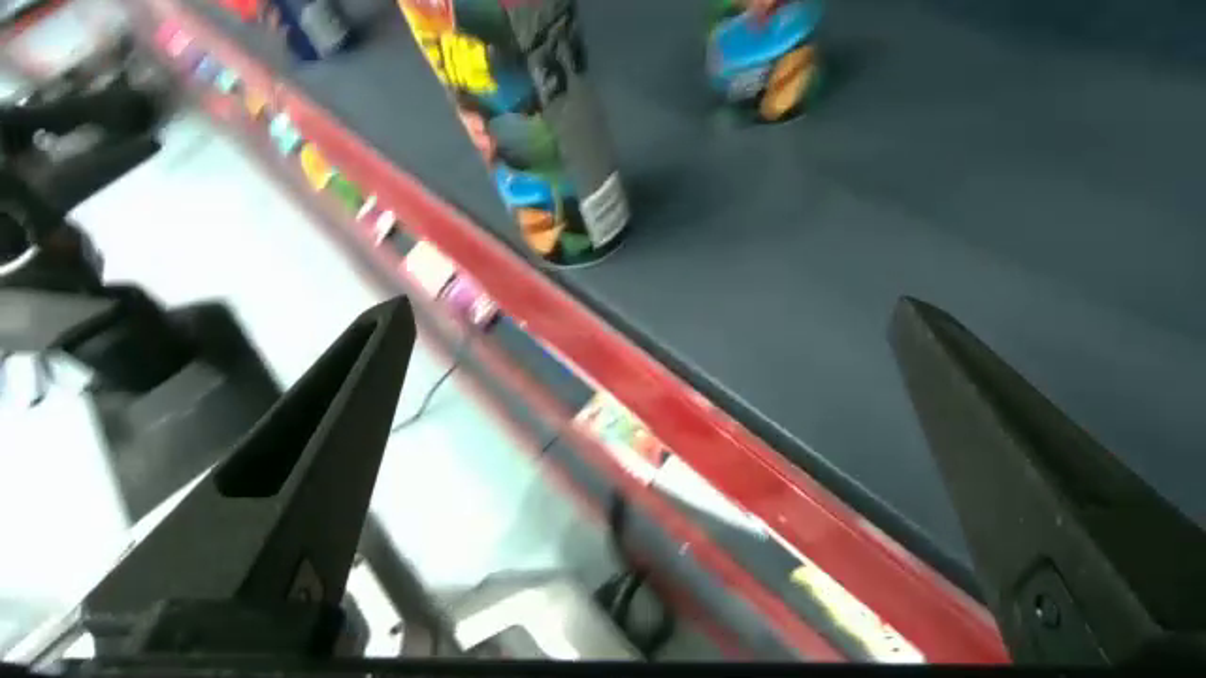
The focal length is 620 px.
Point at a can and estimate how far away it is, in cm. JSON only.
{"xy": [500, 46], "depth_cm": 21.7}
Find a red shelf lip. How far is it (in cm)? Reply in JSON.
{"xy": [945, 622], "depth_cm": 21.5}
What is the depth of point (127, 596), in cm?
6.5
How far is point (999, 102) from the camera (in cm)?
32.9
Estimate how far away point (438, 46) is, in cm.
22.4
